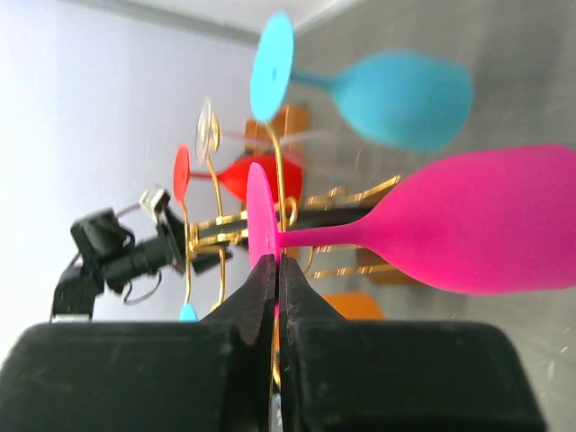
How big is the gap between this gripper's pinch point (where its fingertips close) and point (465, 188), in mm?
94

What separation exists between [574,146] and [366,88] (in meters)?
0.195

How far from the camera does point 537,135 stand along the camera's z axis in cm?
33.2

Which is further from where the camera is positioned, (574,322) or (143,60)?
(143,60)

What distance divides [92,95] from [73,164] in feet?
0.526

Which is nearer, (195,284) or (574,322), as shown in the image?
(574,322)

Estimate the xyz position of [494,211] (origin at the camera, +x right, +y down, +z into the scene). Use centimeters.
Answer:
(9.4, -0.4, 15.7)

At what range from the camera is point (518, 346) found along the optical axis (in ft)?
1.124

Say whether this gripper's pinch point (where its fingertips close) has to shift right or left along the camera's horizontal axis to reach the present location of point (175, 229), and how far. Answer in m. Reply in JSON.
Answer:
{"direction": "left", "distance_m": 0.168}

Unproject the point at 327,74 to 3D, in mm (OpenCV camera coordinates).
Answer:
(84, -279, 675)

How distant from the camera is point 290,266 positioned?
0.409ft

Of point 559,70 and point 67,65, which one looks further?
point 67,65

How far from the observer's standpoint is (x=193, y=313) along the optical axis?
16.80 inches

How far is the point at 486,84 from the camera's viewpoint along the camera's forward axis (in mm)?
379

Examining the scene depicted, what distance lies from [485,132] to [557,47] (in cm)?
9.2

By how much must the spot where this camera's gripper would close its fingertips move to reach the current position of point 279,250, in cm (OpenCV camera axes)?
(0.1, -0.6, -0.7)

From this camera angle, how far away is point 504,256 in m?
0.157

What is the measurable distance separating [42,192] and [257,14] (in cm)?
62.4

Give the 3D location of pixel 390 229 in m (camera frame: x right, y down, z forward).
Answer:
(0.051, 0.004, 0.169)

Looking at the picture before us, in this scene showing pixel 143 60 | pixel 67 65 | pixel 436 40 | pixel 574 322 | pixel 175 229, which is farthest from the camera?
pixel 143 60

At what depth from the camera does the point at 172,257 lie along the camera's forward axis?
0.560 meters

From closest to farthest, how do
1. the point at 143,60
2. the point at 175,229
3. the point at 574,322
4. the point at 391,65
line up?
the point at 391,65 → the point at 574,322 → the point at 175,229 → the point at 143,60

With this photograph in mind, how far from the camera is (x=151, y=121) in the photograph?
850mm

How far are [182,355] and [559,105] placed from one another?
1.315ft

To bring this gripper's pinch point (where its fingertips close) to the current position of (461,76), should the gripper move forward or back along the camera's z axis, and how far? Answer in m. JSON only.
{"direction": "forward", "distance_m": 0.143}

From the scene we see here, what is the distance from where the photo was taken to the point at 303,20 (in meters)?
0.759
